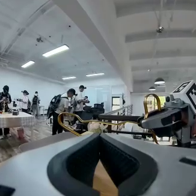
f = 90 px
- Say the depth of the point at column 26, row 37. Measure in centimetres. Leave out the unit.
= 259.2
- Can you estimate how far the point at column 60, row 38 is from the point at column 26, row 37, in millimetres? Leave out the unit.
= 1481
